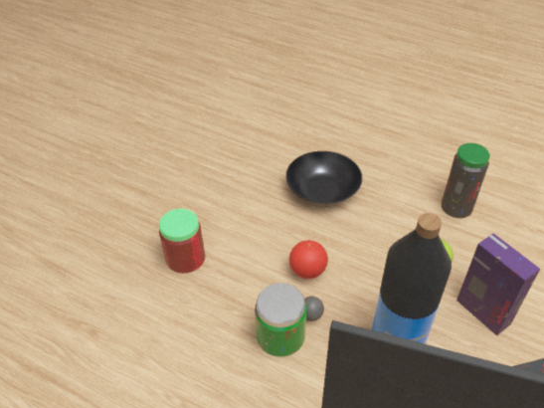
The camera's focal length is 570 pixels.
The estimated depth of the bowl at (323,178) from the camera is 121.7 cm.
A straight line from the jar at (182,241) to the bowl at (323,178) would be 36.9 cm long.
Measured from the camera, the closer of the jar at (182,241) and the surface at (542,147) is the jar at (182,241).
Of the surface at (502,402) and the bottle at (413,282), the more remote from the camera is the bottle at (413,282).
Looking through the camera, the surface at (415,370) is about 46.4 cm away.
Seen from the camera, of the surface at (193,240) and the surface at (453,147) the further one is the surface at (453,147).
